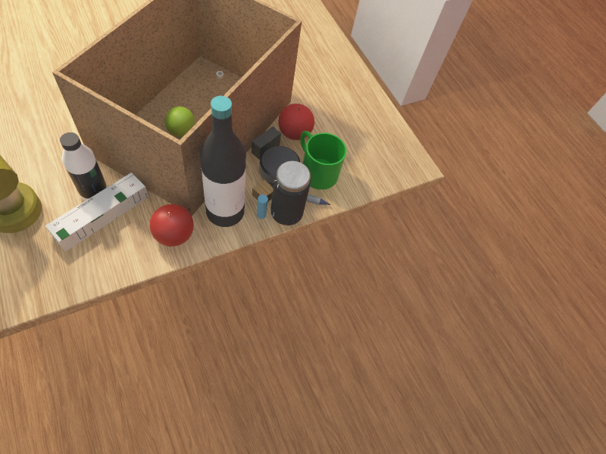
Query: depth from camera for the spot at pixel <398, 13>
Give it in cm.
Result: 212.2 centimeters
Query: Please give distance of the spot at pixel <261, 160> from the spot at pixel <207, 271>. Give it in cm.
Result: 91.3 centimeters
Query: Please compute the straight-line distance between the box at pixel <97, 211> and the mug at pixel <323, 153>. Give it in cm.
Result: 46.7 centimeters
